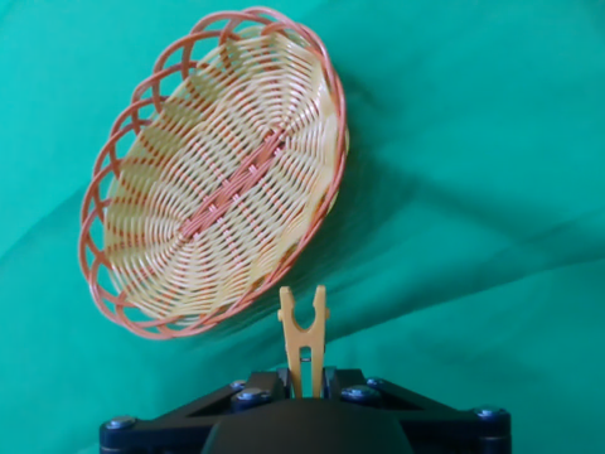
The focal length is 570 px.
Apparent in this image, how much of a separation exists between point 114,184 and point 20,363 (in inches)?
8.95

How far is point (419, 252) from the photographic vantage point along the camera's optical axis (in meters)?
0.285

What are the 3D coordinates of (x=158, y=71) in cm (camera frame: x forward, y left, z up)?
(33.2, 8.4, 9.0)

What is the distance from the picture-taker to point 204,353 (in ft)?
1.229

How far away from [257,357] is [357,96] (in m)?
0.166

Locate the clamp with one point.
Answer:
(301,339)

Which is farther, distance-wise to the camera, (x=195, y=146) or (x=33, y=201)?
(x=33, y=201)

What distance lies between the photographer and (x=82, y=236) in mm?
371

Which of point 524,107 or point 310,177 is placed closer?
point 524,107

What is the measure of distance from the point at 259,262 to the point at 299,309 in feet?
0.117

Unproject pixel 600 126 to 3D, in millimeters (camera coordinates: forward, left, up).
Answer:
(236, -125, 42)

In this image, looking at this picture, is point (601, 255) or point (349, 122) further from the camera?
point (349, 122)

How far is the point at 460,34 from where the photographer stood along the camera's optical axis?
26.9cm

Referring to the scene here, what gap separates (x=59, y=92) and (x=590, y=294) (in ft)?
1.320

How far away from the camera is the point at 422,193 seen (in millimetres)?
282

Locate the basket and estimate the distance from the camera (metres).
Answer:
(217, 170), 0.354 metres

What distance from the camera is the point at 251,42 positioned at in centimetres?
30.9

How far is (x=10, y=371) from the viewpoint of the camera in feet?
1.683

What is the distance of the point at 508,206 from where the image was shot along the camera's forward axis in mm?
259
